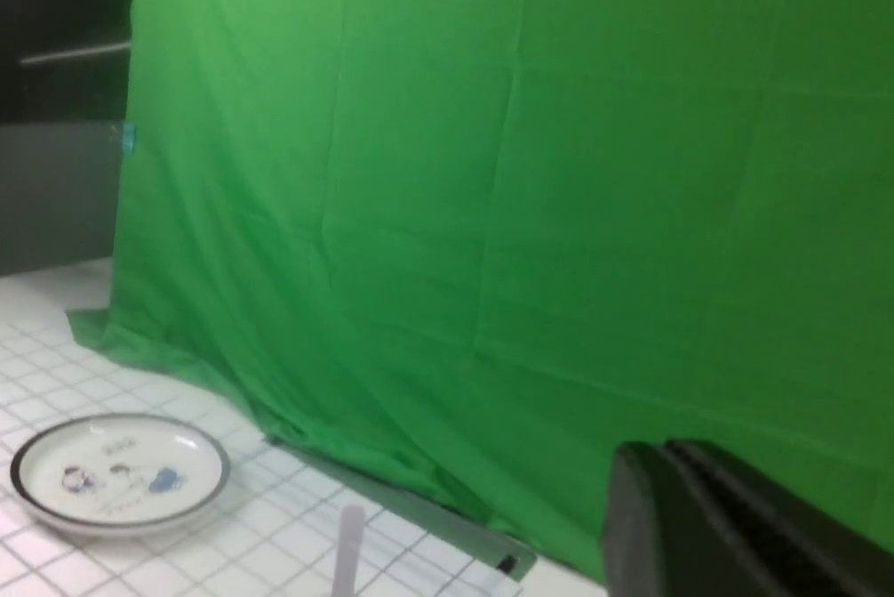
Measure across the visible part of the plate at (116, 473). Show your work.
Real span ≈ 18.4 cm
Opposite edges: (11, 475), (227, 475)
Apparent span = 227 - 11 = 216 px
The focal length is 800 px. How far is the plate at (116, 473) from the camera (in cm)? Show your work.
Distance from the camera = focal length × real span / apparent span = 800 × 18.4 / 216 = 68.1 cm
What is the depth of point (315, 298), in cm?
84.9
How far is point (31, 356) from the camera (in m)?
0.954
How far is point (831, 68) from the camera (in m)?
0.572
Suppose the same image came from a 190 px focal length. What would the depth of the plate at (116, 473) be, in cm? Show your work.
Distance from the camera = focal length × real span / apparent span = 190 × 18.4 / 216 = 16.2 cm
